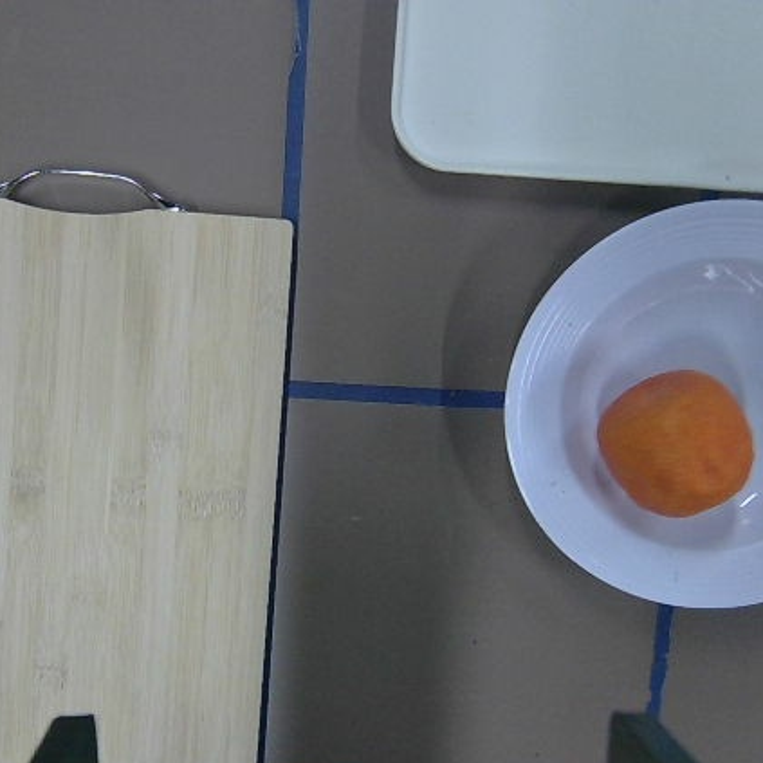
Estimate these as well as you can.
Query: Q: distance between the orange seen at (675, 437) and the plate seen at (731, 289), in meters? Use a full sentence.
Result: distance from the orange seen at (675, 437) to the plate seen at (731, 289) is roughly 0.093 m
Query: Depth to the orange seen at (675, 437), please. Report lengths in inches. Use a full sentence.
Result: The orange seen at (675, 437) appears at a camera distance of 17.7 in.
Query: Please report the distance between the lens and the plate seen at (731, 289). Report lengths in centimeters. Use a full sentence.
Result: The plate seen at (731, 289) appears at a camera distance of 46.6 cm.
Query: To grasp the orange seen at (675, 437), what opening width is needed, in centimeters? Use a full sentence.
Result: Measured across, the orange seen at (675, 437) comes to 7.4 cm.
